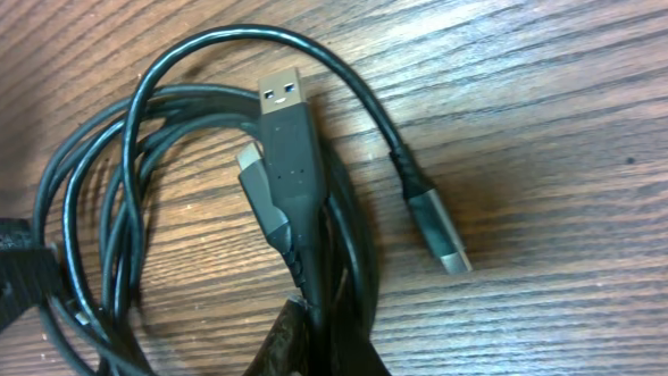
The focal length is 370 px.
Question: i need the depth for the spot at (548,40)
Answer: 103 millimetres

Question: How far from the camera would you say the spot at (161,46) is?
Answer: 139 millimetres

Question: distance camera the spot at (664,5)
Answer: 95 millimetres

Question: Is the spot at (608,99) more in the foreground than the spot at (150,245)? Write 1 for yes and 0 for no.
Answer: 1

